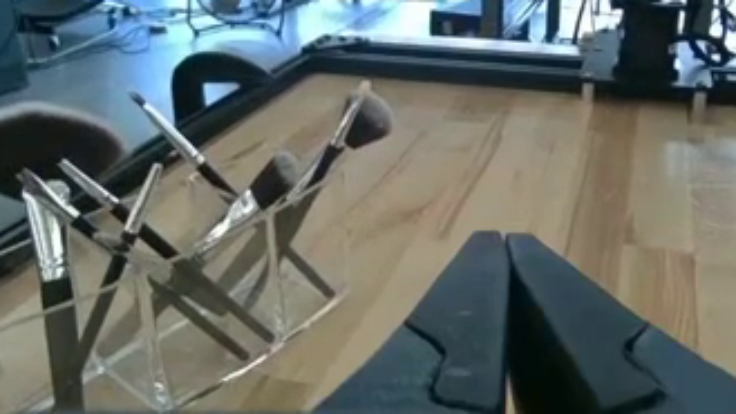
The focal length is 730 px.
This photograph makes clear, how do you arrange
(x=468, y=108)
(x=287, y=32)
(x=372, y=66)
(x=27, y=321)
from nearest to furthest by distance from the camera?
(x=27, y=321)
(x=468, y=108)
(x=372, y=66)
(x=287, y=32)

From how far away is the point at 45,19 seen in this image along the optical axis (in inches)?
149.78

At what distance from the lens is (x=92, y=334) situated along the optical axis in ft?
1.061

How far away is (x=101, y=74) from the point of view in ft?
11.925

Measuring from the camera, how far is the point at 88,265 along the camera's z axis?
1.112ft

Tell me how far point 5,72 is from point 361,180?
3.373 meters

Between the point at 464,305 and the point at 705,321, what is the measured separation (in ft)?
1.149

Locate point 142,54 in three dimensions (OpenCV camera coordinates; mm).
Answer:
(-1191, -814, 3928)

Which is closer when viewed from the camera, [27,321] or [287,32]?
[27,321]

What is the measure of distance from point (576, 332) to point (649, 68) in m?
0.688

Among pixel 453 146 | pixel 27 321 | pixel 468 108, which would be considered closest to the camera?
pixel 27 321

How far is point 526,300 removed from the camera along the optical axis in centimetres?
8.5

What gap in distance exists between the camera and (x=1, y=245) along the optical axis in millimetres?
475

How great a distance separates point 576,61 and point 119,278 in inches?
22.53

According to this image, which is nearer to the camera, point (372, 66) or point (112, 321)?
point (112, 321)

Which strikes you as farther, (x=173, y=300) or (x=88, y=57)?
(x=88, y=57)

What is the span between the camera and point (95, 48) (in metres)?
4.044

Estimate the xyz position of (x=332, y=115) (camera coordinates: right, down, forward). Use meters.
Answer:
(-0.033, -0.088, 0.692)

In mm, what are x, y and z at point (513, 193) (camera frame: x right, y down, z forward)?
(107, -10, 527)

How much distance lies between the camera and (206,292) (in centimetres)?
35.8

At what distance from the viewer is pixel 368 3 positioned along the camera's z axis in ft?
13.414

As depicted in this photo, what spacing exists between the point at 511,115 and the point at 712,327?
334mm

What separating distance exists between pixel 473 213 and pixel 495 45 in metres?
0.389
